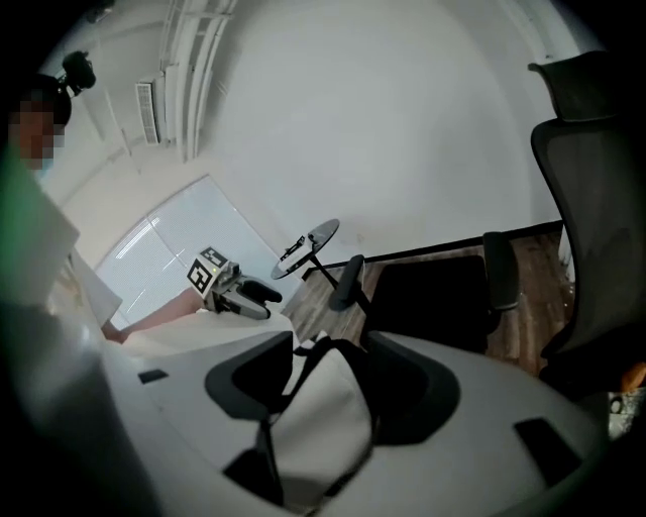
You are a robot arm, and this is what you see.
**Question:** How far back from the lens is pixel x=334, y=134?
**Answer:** About 1.04 metres

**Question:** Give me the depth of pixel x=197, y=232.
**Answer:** About 1.81 metres

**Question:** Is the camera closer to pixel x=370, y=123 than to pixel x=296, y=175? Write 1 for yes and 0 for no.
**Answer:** 1

